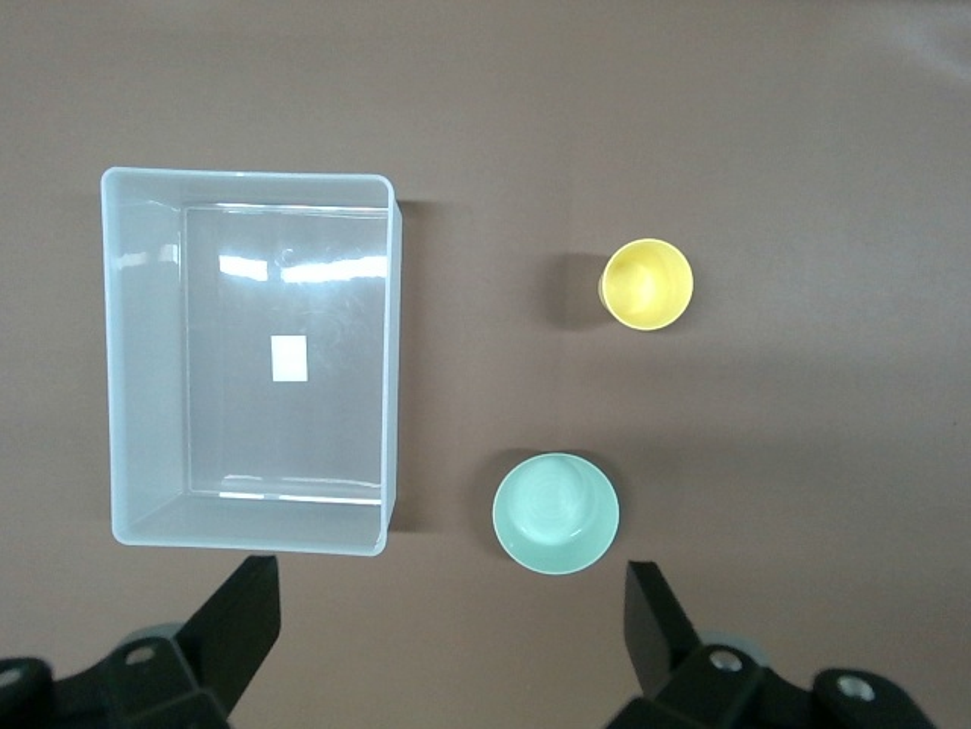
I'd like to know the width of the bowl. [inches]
That'd be about 4.9 inches.

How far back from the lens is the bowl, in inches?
Somewhere near 23.8 inches.

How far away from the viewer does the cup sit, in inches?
It's about 22.7 inches away.

